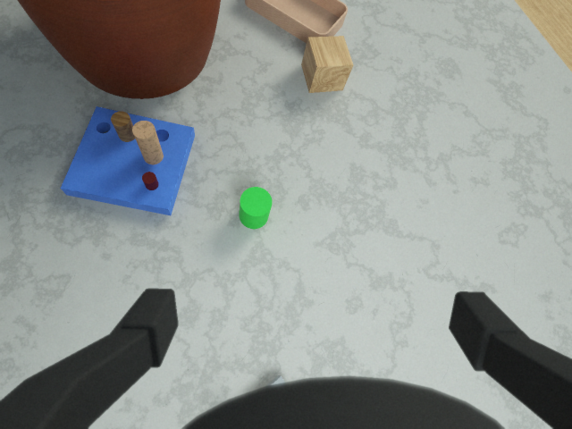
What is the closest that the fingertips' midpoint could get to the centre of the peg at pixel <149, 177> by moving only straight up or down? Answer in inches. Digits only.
8
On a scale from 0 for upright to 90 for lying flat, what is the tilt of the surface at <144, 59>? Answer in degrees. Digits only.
8
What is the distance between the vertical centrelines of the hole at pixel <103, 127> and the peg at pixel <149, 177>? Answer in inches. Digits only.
4
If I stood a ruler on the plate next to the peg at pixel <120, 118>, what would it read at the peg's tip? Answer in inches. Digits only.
1
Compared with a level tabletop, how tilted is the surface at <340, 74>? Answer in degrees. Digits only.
90
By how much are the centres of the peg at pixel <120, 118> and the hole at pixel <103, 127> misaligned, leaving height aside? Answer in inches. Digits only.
1
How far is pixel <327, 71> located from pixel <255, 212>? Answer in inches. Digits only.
8
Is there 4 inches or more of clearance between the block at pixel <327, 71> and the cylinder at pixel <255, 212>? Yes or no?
Yes
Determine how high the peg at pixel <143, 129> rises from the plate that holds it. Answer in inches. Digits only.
2
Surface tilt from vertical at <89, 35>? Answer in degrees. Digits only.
3
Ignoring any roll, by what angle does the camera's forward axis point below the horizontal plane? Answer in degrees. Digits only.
67
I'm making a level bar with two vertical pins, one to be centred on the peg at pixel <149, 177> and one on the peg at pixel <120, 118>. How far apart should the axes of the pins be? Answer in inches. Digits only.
3
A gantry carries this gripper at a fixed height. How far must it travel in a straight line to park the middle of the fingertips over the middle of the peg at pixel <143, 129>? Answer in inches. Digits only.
9
